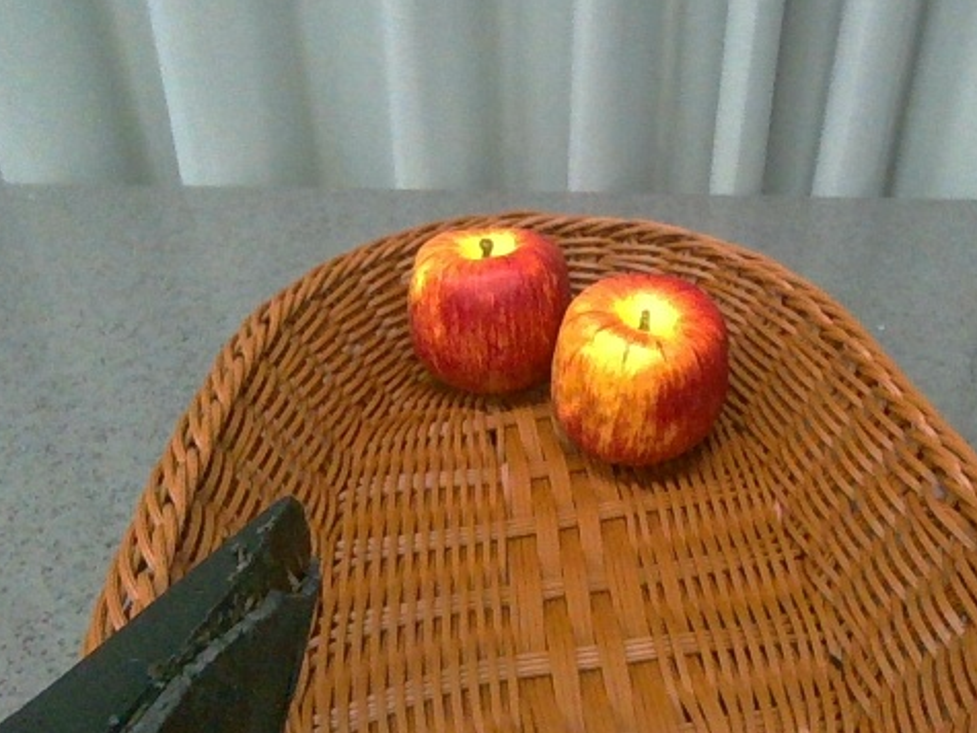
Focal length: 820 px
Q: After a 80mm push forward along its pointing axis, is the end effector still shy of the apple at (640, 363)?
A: yes
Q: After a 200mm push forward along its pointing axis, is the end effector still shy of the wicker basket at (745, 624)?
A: no
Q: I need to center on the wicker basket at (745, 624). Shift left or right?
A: right
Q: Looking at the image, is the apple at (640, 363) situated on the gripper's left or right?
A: right
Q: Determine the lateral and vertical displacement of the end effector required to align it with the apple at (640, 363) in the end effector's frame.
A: right: 18mm, down: 83mm
